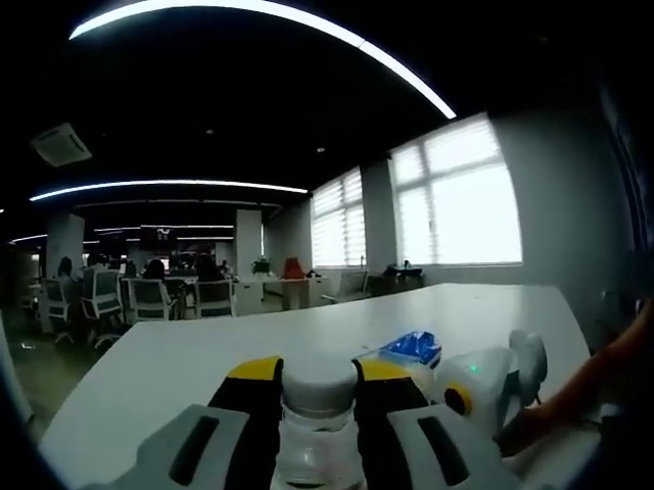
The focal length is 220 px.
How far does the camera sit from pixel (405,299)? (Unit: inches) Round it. The depth is 47 inches.
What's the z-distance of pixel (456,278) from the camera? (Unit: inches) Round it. About 84 inches from the camera.
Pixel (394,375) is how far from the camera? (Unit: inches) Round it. 3 inches or so.
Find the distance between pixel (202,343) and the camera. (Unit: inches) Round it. Close to 21 inches.
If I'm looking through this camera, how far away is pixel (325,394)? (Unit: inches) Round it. Approximately 3 inches.
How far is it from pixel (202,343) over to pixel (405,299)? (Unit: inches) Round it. Estimated: 41 inches.
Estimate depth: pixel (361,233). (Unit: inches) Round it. The camera is 140 inches from pixel (361,233).
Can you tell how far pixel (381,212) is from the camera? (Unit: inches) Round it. Approximately 123 inches.
